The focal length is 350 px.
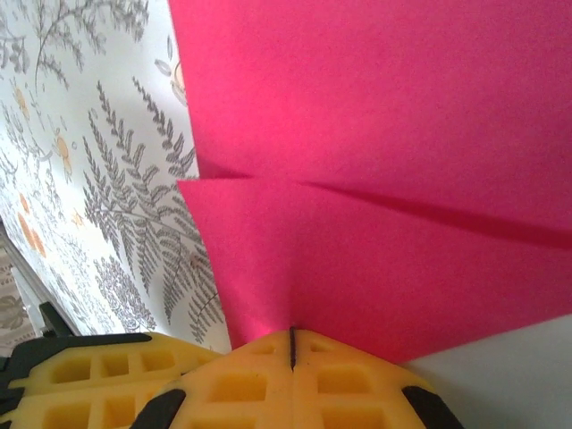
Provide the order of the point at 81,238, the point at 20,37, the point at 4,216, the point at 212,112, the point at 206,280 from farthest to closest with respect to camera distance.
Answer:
the point at 4,216 > the point at 81,238 > the point at 20,37 > the point at 206,280 > the point at 212,112

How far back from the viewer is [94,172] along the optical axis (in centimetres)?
16.0

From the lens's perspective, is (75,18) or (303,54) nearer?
(303,54)

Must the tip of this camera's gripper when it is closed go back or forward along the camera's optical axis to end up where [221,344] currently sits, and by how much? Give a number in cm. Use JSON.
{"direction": "forward", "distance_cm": 3.4}

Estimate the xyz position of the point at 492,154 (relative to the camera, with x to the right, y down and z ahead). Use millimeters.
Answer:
(29, -8, 49)

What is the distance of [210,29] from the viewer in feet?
0.257

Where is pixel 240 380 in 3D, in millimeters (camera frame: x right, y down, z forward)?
(-10, 34, 70)

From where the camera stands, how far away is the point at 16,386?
0.092 m

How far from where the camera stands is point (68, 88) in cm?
14.9

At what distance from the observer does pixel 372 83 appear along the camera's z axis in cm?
5.7

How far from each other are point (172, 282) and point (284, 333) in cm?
7.0

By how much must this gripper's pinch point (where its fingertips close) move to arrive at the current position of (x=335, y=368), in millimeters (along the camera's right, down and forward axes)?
(8, -4, -23)

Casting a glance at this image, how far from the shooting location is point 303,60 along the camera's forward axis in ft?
0.213

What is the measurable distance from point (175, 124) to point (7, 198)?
365mm

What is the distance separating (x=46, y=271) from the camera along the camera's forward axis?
0.342m

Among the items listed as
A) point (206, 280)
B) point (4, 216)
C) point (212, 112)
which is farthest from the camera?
point (4, 216)

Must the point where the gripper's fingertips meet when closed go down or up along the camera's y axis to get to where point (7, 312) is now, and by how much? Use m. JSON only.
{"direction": "down", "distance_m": 0.126}

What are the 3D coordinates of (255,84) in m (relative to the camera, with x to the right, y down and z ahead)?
(-0.007, -0.028, 0.074)

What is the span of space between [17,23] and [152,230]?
0.127 meters

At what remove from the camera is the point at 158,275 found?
14.7cm

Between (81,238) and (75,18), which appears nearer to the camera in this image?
(75,18)

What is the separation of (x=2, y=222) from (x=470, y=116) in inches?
22.74

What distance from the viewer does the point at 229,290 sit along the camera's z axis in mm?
108

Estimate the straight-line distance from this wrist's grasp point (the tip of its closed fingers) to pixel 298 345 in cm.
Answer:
1.5

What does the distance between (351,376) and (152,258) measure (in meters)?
0.103

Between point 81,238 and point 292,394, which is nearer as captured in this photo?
point 292,394

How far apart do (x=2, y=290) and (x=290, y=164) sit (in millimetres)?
676
